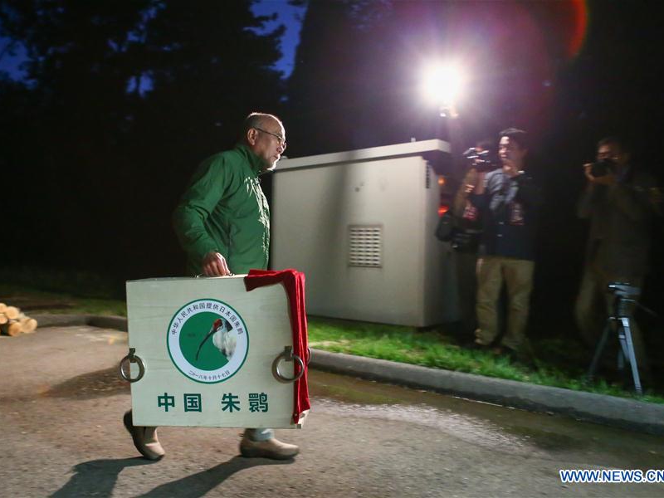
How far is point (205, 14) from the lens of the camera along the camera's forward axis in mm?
21174

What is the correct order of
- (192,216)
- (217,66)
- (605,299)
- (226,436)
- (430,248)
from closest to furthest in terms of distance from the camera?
(192,216), (226,436), (605,299), (430,248), (217,66)

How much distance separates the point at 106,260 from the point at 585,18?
57.8 ft

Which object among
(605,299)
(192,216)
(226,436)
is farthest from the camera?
(605,299)

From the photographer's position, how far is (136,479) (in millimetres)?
3393

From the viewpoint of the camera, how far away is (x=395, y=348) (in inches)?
259

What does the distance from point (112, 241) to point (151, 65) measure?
6.80 metres

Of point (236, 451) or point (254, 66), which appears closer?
point (236, 451)

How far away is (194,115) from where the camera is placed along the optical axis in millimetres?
19300

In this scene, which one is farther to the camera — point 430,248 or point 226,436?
point 430,248

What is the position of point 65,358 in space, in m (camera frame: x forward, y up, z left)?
(6.78, -1.18, 2.87)

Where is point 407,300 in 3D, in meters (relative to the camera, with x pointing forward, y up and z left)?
(8.04, -0.64, -0.94)

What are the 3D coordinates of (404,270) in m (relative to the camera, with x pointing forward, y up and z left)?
(8.09, -0.28, -0.92)

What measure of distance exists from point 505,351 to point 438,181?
2641mm

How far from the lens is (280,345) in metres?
3.09

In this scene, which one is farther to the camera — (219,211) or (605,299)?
(605,299)

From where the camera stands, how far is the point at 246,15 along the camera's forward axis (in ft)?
69.9

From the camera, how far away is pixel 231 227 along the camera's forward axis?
3.57 m

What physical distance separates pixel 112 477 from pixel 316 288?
18.8ft

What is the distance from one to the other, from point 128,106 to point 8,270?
26.4 ft

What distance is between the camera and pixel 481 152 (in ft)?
22.2

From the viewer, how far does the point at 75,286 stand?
15.1m

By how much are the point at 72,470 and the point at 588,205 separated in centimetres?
492
